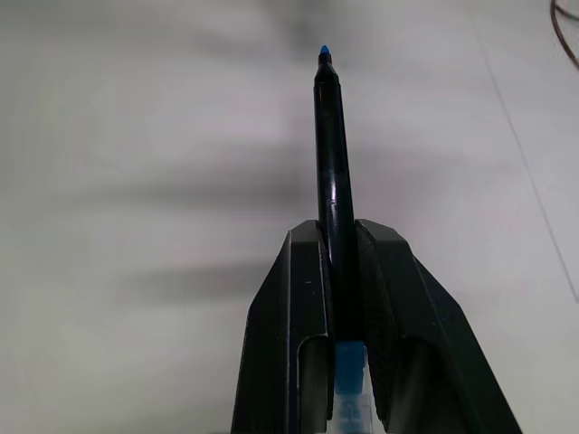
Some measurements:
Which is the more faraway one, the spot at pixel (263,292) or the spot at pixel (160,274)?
The spot at pixel (160,274).

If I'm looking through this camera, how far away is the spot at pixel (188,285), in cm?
15.6 centimetres.

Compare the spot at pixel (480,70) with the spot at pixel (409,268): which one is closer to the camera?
The spot at pixel (409,268).

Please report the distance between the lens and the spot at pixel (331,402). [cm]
6.8 centimetres.

